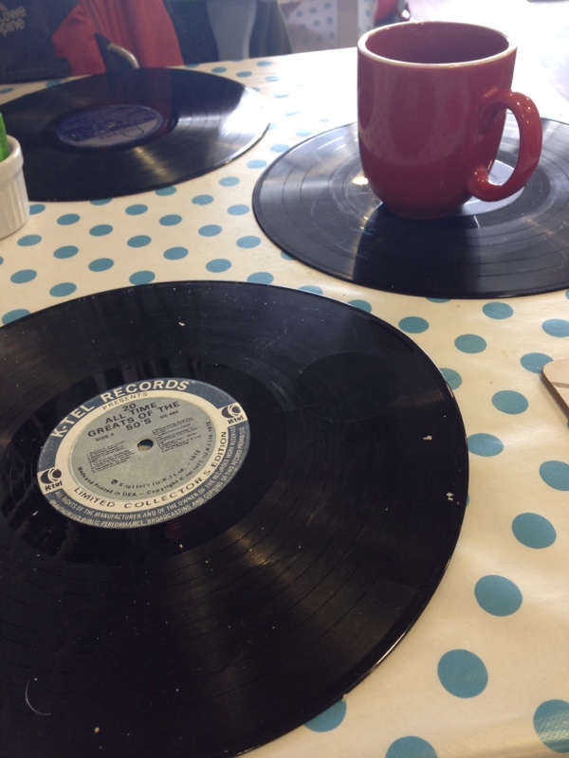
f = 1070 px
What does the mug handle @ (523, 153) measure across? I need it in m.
It's about 0.035 meters across.
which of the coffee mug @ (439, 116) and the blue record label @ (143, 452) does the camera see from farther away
The coffee mug, I'd say.
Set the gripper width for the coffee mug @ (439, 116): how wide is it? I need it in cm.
Looks like 9.7 centimeters.
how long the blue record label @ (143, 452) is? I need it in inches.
4.0 inches.
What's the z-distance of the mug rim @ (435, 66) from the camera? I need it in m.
It's about 0.570 meters away.
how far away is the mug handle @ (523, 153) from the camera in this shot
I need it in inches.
It's 22.7 inches away.
